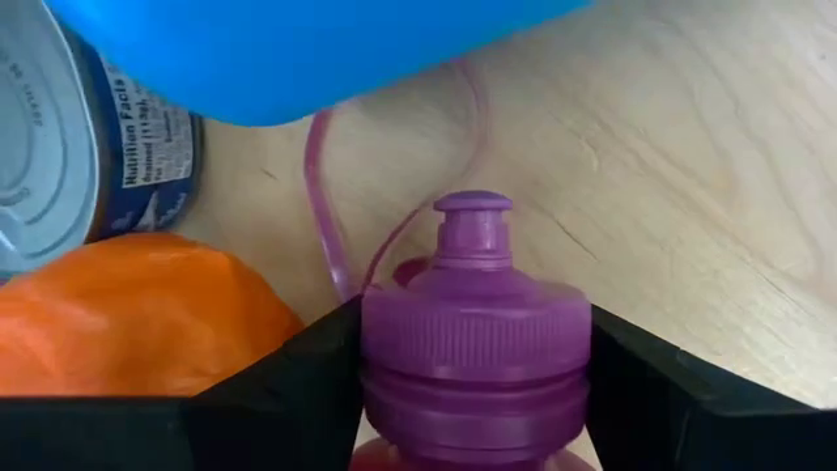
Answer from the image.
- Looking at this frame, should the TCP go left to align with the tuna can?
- yep
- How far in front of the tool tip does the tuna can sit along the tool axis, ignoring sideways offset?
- 0.015 metres
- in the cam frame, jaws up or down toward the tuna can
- up
